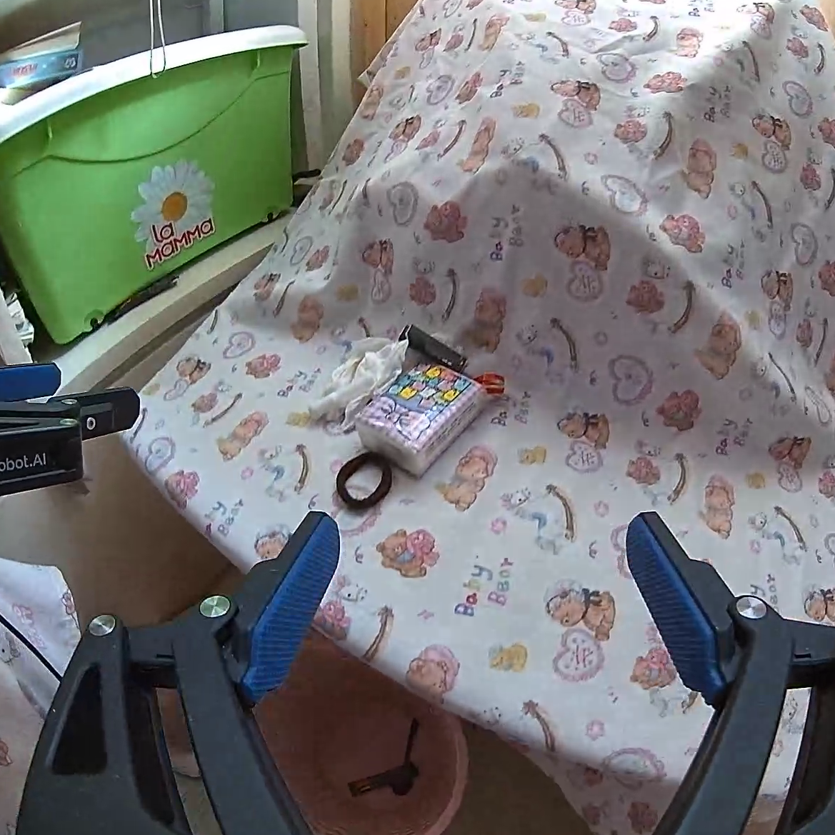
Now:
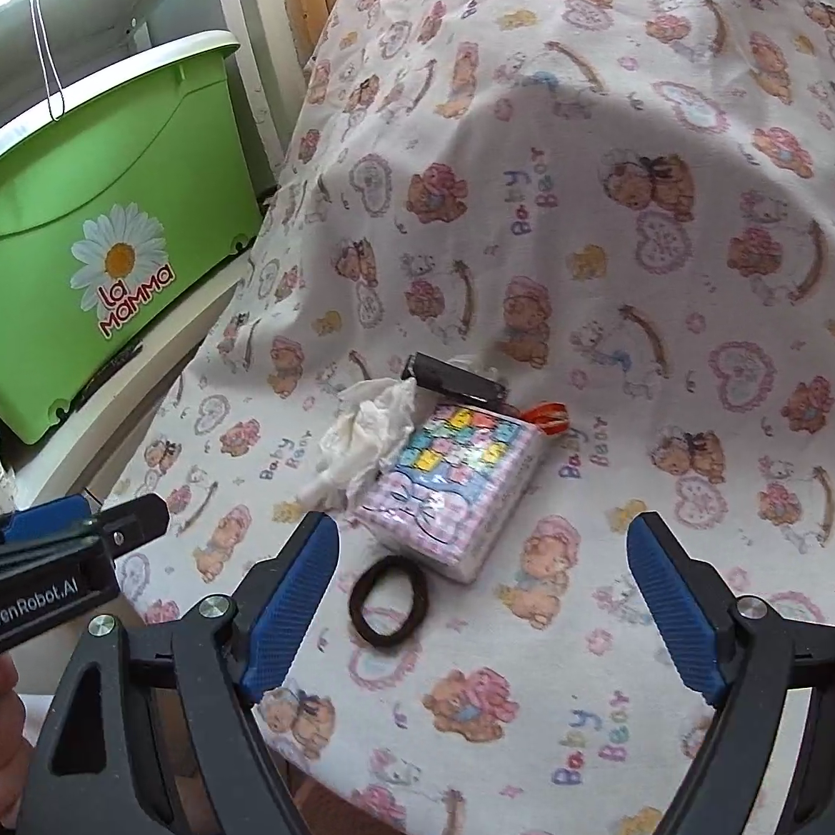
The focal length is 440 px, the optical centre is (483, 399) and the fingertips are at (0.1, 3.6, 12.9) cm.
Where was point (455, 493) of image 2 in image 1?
[422, 414]
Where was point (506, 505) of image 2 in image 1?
[453, 431]
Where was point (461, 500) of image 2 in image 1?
[425, 418]
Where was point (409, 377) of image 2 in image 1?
[404, 339]
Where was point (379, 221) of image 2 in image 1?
[402, 230]
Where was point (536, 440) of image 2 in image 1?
[479, 395]
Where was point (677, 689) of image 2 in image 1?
[546, 565]
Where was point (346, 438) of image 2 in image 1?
[351, 374]
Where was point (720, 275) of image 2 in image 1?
[620, 308]
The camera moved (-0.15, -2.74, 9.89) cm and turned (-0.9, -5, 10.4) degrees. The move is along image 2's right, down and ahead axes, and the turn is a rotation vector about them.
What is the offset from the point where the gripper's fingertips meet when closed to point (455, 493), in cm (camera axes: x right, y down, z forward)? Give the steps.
Same point in image 1: (422, 414)
Lens distortion: small
Without the rotation = (422, 414) rotated by (0.9, 5, -10.4) degrees = (464, 414)
Parallax in y = 414 − 493 = -79 px
Pixels from centre = 414 − 399 = 15 px
Depth = (focal length × move down − pixels from centre × move ahead) ÷ parallax = (440 × (-2.74) − 15 × 9.89) ÷ (-79) = (-1205.6 − 148.35) ÷ (-79) = -1353.95 ÷ (-79) = 17.1 cm
Right of the camera = (x − centre x) × depth ÷ focal length = (455 − 483) × 17.1 ÷ 440 = -1.1 cm
Down from the camera = (y − centre y) × depth ÷ focal length = (493 − 399) × 17.1 ÷ 440 = 3.7 cm
From the fingertips = (right, down, depth) − fingertips = (-1.1, 3.7, 17.1) − (0.1, 3.6, 12.9) = (-1.2, 0.1, 4.2) cm
Would the fingertips close on that exact spot? no
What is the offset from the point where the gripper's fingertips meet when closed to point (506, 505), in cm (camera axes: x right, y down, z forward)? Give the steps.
Same point in image 1: (453, 431)
Lens distortion: small
Without the rotation = (453, 431) rotated by (0.9, 5, -10.4) degrees = (497, 425)
Parallax in y = 425 − 505 = -80 px
Pixels from centre = 425 − 399 = 26 px
Depth = (focal length × move down − pixels from centre × move ahead) ÷ parallax = (440 × (-2.74) − 26 × 9.89) ÷ (-80) = (-1205.6 − 257.14) ÷ (-80) = -1462.74 ÷ (-80) = 18.3 cm
Right of the camera = (x − centre x) × depth ÷ focal length = (506 − 483) × 18.3 ÷ 440 = 1.0 cm
Down from the camera = (y − centre y) × depth ÷ focal length = (505 − 399) × 18.3 ÷ 440 = 4.4 cm
From the fingertips = (right, down, depth) − fingertips = (1.0, 4.4, 18.3) − (0.1, 3.6, 12.9) = (0.9, 0.8, 5.4) cm
Would the fingertips close on that exact spot? no
